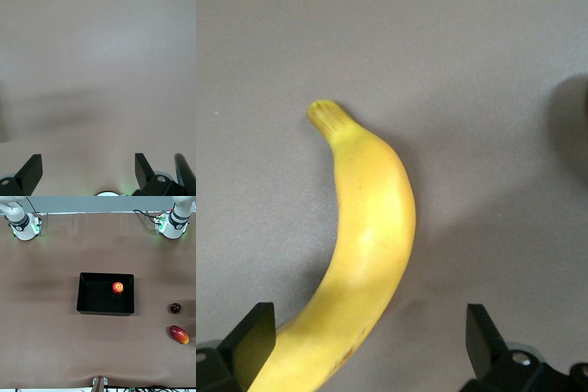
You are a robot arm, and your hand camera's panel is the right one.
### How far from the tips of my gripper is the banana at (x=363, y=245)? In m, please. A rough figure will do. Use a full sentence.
Right now, the banana at (x=363, y=245) is 0.04 m from the gripper tips.

